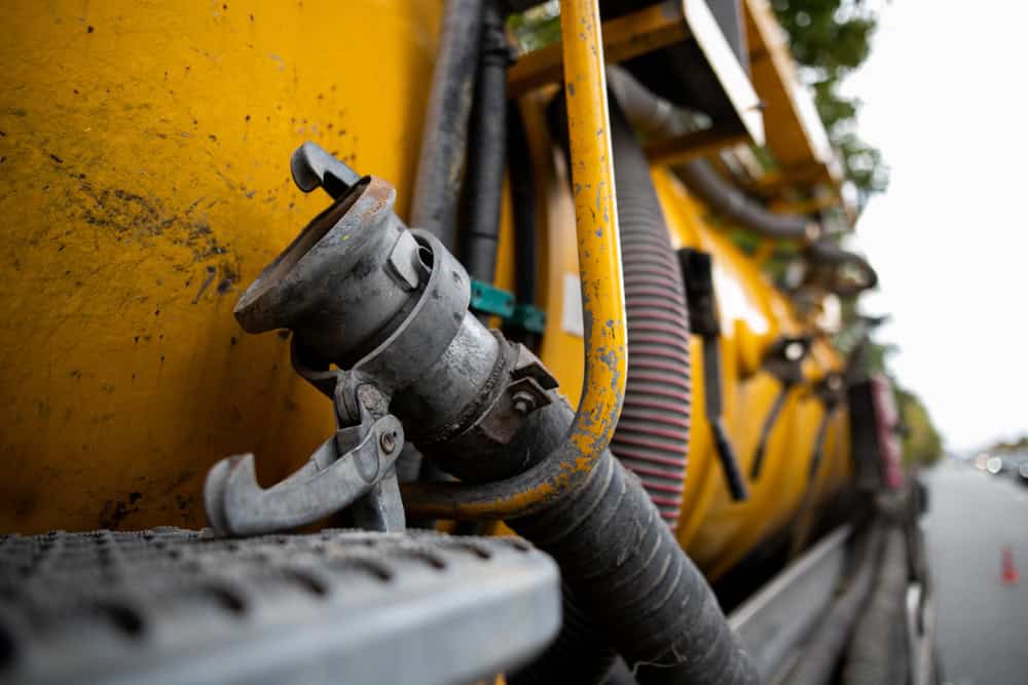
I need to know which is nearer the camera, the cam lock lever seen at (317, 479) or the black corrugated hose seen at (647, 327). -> the cam lock lever
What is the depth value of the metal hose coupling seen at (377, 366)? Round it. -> 69 cm
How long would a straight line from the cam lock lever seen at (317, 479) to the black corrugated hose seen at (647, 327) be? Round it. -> 56 cm
